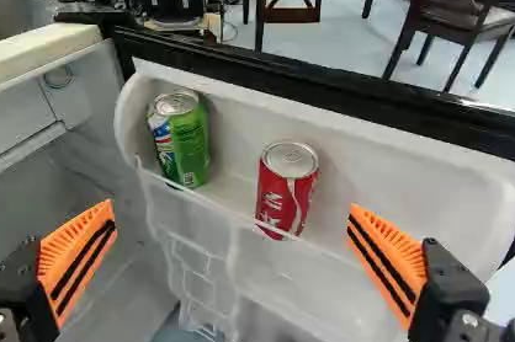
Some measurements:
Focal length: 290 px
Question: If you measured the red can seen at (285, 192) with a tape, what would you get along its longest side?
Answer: 3.7 inches.

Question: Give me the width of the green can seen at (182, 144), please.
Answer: 2.3 inches.

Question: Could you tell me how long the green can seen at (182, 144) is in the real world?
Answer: 4.6 inches.

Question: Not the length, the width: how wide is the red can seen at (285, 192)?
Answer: 2.0 inches.

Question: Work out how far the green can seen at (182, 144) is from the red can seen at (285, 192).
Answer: 4.9 inches.

